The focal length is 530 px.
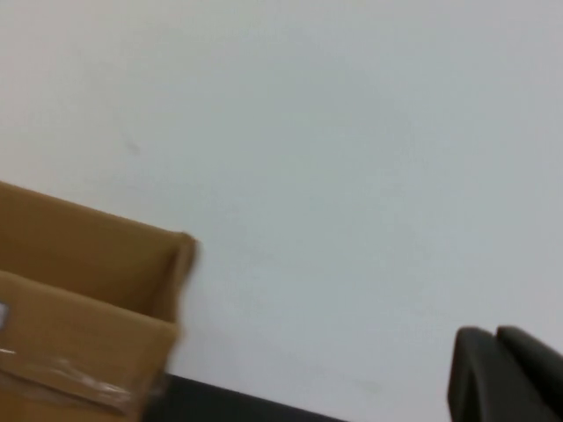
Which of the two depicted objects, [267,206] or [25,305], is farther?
[267,206]

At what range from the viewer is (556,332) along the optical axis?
59.1 centimetres

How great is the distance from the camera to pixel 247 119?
534 mm

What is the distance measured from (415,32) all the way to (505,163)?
15.8cm

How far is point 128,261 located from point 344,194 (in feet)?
0.74

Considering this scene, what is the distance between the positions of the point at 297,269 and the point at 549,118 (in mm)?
290

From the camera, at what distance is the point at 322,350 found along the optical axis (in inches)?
24.12

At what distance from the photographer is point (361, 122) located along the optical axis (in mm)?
529

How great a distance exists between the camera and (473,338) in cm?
10.8

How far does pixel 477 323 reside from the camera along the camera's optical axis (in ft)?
1.94

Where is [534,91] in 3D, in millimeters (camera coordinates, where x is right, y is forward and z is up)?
(241, 510, 124)

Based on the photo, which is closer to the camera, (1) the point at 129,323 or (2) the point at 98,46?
(1) the point at 129,323

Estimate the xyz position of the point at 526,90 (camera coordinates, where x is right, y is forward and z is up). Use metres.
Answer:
(0.233, 0.510, 0.126)

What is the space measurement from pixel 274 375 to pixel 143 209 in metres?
0.24

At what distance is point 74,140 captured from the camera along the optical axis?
55.1 cm

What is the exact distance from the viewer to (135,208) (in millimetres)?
569

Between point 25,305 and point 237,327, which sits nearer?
point 25,305

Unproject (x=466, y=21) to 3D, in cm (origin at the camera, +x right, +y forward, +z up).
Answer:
(17.2, 49.5, 18.5)

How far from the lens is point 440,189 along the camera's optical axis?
1.788 feet

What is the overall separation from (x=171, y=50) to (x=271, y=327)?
31.4 cm

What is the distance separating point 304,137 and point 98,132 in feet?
0.69
